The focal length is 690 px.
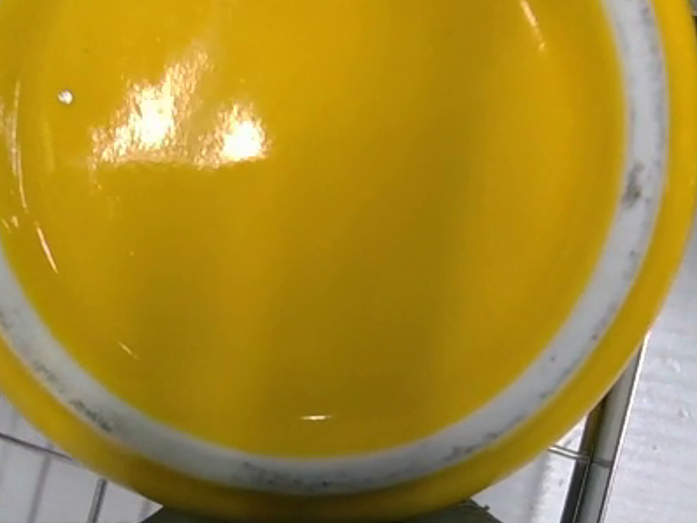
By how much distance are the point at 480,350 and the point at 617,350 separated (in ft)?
0.045

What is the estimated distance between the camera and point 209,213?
0.072 metres

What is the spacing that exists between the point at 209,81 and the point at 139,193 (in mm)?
14

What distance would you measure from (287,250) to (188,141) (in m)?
0.015

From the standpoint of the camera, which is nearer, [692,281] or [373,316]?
[373,316]

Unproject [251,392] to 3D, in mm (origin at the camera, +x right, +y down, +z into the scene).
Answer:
(-10, 14, 71)

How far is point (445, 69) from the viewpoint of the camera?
7.2 cm

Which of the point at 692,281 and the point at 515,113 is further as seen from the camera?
the point at 692,281

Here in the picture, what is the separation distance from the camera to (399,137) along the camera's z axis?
72 mm

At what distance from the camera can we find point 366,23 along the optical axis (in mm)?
72

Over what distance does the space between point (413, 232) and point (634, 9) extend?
2.9 centimetres

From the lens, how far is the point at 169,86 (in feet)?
0.237

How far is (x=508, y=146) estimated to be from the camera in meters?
0.071

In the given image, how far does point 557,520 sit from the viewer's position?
0.644 ft

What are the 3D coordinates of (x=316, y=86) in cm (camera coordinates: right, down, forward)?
(-0.3, -1.8, 7.3)

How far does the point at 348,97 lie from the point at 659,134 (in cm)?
3.0

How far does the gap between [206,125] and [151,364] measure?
0.083ft

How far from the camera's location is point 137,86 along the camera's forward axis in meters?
0.072

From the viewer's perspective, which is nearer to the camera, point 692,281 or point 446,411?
point 446,411

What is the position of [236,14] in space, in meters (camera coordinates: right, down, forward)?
(-0.011, -0.025, 0.072)

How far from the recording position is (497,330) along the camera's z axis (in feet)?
0.232
